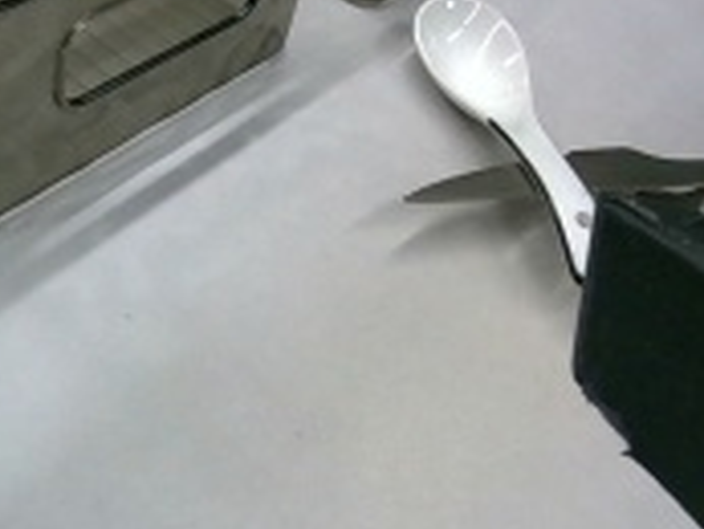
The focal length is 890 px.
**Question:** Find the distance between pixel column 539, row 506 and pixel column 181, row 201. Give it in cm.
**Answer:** 12.6 centimetres

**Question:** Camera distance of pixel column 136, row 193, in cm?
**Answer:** 26.1 centimetres

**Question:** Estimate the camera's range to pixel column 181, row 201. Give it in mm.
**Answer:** 263 millimetres

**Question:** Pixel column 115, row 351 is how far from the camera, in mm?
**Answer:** 225 millimetres

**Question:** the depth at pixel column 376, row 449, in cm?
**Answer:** 23.1 centimetres

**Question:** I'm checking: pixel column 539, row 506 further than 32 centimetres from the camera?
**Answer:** No

